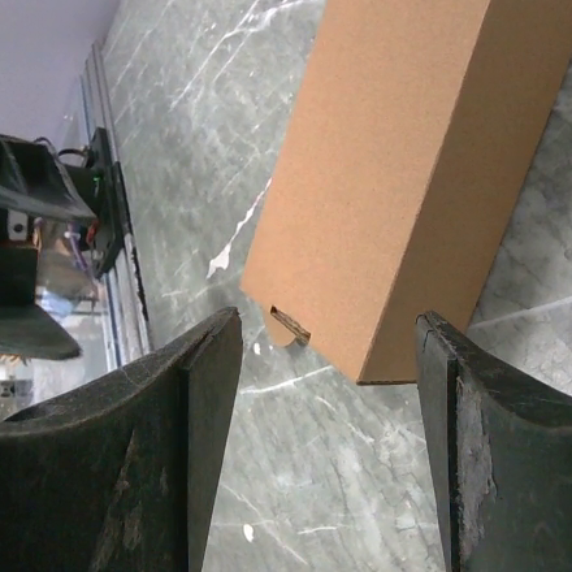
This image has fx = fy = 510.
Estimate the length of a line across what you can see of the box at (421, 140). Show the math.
Physical span ≈ 10.1 cm
Endpoints: (299, 94), (523, 180)
Apparent span = √((523 − 299)² + (180 − 94)²) = 240 px
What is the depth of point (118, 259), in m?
0.531
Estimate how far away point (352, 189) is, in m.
0.190
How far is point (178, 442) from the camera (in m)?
0.096
